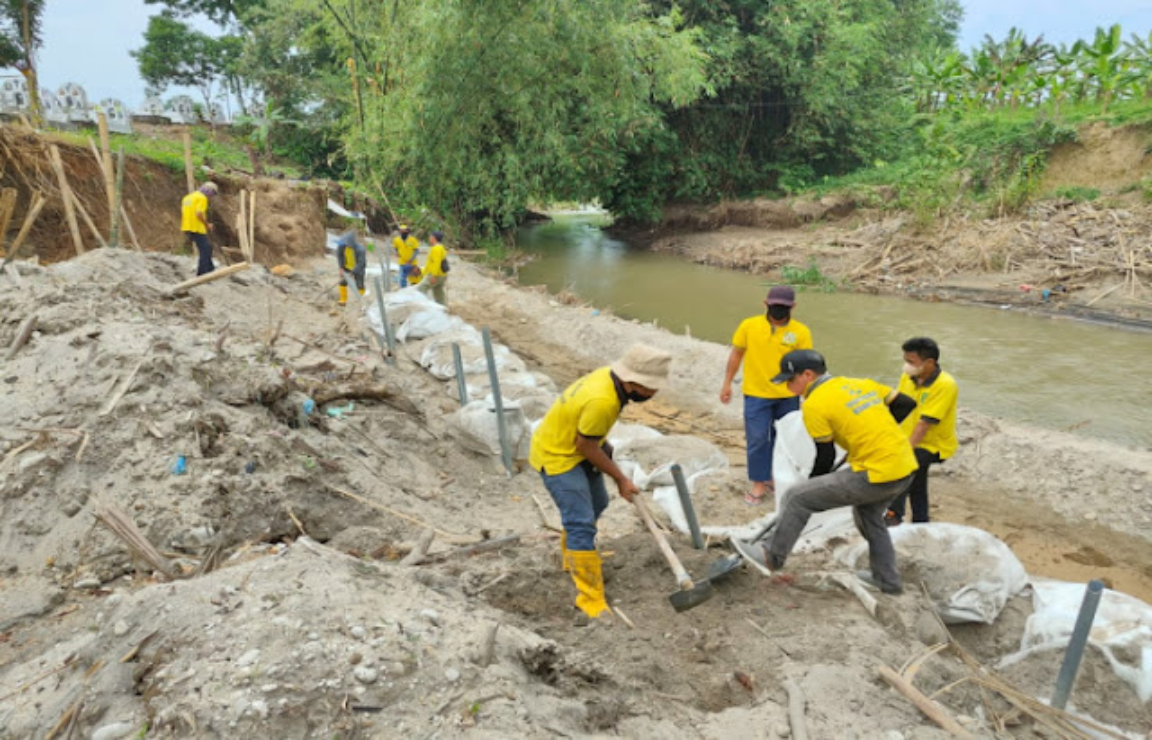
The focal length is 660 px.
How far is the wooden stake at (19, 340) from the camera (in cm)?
480.9
